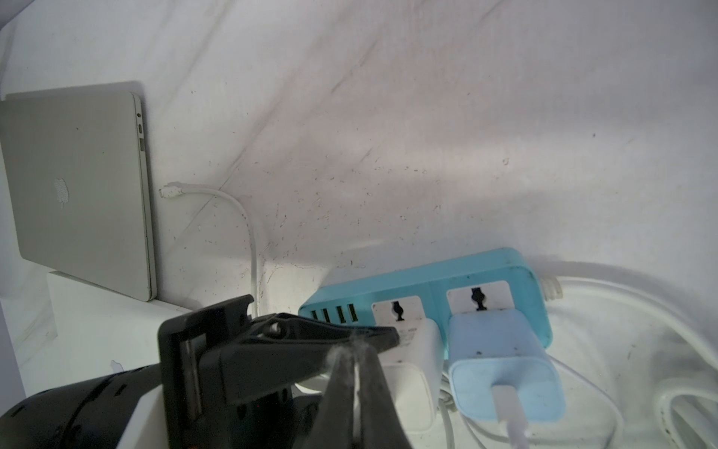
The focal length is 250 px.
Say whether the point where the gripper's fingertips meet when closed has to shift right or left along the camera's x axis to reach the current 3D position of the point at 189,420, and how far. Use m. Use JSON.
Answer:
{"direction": "left", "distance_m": 0.070}

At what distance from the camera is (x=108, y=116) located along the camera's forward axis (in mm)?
269

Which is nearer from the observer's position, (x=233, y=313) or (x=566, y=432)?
(x=233, y=313)

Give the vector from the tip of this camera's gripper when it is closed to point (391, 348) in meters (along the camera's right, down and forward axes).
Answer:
(0.019, 0.013, 0.039)

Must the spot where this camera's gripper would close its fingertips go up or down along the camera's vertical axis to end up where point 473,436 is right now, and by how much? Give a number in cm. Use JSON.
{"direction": "down", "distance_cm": 9.8}

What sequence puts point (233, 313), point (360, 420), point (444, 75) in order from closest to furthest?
point (360, 420) → point (233, 313) → point (444, 75)

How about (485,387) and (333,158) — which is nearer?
(485,387)

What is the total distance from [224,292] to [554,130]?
0.299 metres

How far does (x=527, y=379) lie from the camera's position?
4.32 inches

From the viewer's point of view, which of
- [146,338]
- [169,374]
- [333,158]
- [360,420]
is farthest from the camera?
[146,338]

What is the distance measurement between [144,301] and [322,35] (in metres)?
0.326

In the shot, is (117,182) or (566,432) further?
(117,182)

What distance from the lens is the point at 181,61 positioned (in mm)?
237

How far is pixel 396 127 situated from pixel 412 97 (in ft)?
0.067

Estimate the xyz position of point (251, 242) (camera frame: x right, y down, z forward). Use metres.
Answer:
(-0.097, 0.020, 0.237)

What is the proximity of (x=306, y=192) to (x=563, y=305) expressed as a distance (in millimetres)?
192

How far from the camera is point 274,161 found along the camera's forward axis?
0.216 metres

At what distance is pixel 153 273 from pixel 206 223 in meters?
0.100

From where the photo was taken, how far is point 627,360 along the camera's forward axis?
15.0cm

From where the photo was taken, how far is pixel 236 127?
225 millimetres

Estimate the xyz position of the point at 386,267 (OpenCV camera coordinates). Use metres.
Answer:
(0.025, 0.034, 0.194)

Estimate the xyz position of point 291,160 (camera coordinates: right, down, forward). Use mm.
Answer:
(-53, -46, 210)

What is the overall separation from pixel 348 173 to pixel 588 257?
16.0cm

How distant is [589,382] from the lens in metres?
0.157

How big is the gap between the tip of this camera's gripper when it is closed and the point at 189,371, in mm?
73

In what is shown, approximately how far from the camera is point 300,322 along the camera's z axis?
12.6 cm

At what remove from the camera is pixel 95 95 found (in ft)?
0.894
